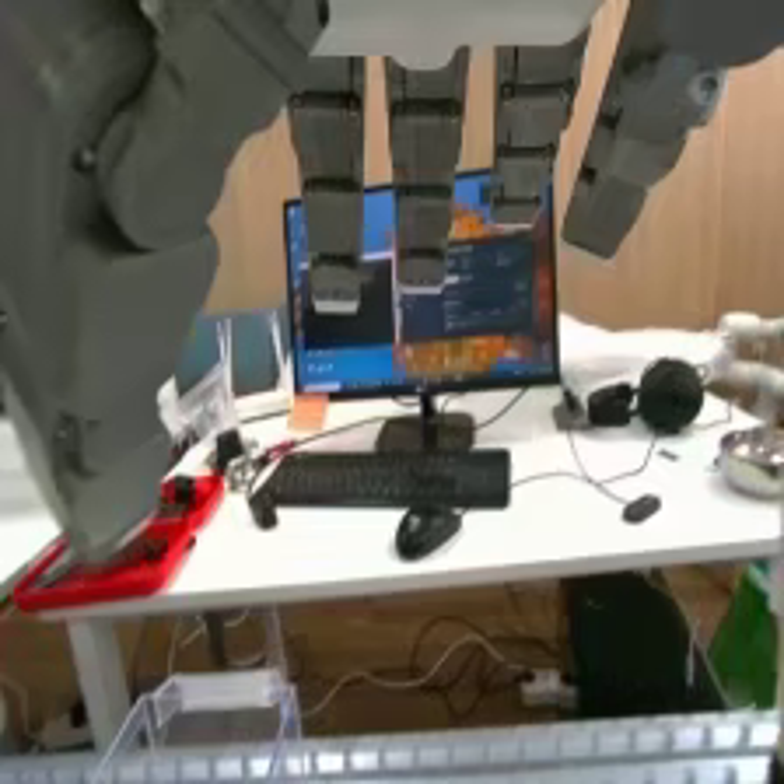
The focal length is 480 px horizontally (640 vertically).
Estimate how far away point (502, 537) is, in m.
0.676
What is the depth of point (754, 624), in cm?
106.8
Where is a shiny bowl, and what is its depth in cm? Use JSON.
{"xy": [750, 460], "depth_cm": 68.3}
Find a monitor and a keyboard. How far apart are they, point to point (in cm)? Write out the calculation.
Monitor: at (495, 320), depth ≈ 93.5 cm
Keyboard: at (397, 481), depth ≈ 82.2 cm
Gap across the image ≈ 29.1 cm
Depth gap = 93.5 − 82.2 = 11.3 cm
Distance = √(gap across the image² + depth gap²) = √(29.1² + 11.3²) = 31.2 cm
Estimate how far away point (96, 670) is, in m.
0.672
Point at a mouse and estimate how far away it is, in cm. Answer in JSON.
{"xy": [421, 530], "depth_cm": 65.6}
